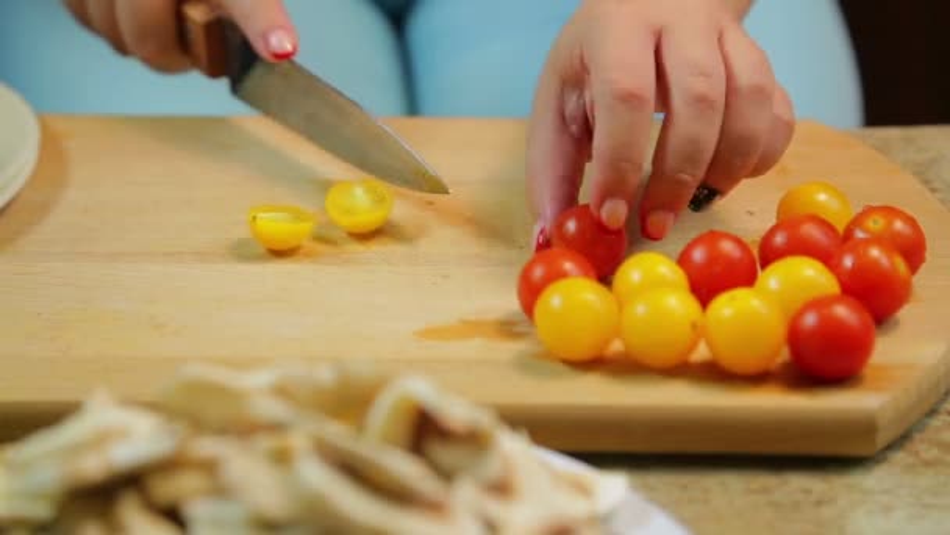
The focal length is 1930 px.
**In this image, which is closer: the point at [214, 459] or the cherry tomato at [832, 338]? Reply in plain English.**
In the depth comparison of the point at [214, 459] and the cherry tomato at [832, 338], the closer one is the point at [214, 459].

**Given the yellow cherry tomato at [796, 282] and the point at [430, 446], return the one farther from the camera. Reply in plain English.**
Of the pair the yellow cherry tomato at [796, 282] and the point at [430, 446], the one farther out is the yellow cherry tomato at [796, 282].

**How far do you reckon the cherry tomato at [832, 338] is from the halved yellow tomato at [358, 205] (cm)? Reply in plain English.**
The estimated distance from the halved yellow tomato at [358, 205] to the cherry tomato at [832, 338] is 19.5 centimeters.

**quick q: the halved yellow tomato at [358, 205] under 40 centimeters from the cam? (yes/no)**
no

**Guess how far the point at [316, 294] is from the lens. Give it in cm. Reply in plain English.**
The estimated depth of the point at [316, 294] from the camera is 66.0 centimeters.

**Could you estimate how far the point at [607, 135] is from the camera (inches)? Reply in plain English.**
The point at [607, 135] appears at a camera distance of 25.2 inches.

